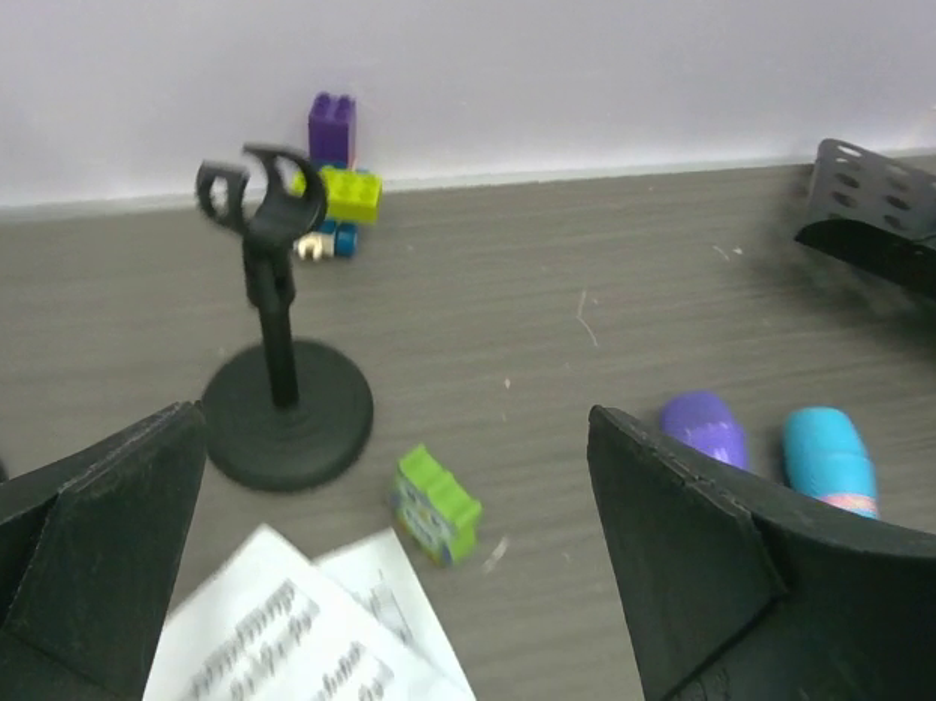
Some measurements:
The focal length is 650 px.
[request] Quick check: fingertips to the green toy brick @ 438,506, along the approach axis, how far? A rough figure will do. Use a full sentence.
[reply] Measured along the approach axis, the fingertips are short of the green toy brick @ 438,506 by 65 millimetres.
[request] Determine the left-right offset of the green toy brick @ 438,506 from the fingertips. A rough figure will do. Use a full sentence.
[reply] With respect to the gripper tips, the lateral displacement of the green toy brick @ 438,506 is 19 millimetres right.
